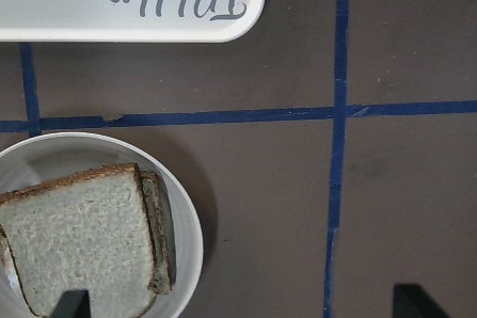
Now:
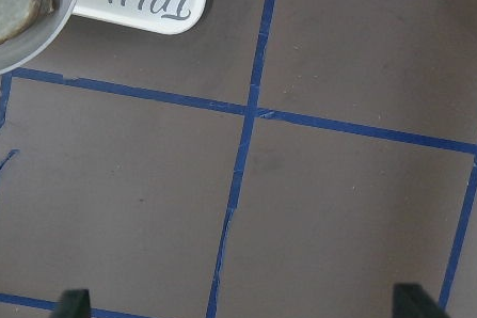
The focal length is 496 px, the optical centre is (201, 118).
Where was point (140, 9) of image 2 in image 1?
[182, 15]
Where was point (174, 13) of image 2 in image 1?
[225, 12]
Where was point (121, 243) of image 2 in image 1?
[211, 292]
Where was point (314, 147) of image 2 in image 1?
[423, 139]
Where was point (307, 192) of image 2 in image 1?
[422, 192]
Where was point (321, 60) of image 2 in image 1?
[419, 32]
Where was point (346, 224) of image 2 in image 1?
[472, 219]
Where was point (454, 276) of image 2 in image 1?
out of view
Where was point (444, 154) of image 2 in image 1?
out of view
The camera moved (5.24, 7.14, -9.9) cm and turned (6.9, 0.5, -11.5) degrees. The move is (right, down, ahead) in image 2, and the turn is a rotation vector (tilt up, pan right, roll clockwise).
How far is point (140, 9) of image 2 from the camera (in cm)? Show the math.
Same point in image 1: (182, 15)
Lens distortion: small
Corrected for the turn = (182, 15) rotated by (-6.9, -0.5, 11.5) degrees = (193, 74)
Disparity in y = 74 - 9 = 65 px
Pixels from centre = 74 - 118 = -44 px
Depth = (focal length × move down - pixels from centre × move ahead) / disparity = (496 × 7.14 - (-44) × (-9.9)) / 65 = (3541.44 - 435.6) / 65 = 3105.84 / 65 = 47.8 cm
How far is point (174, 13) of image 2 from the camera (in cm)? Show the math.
Same point in image 1: (225, 12)
Lens distortion: small
Corrected for the turn = (225, 12) rotated by (-6.9, -0.5, 11.5) degrees = (235, 79)
Disparity in y = 79 - 13 = 66 px
Pixels from centre = 79 - 118 = -39 px
Depth = (focal length × move down - pixels from centre × move ahead) / disparity = (496 × 7.14 - (-39) × (-9.9)) / 66 = (3541.44 - 386.1) / 66 = 3155.34 / 66 = 47.8 cm
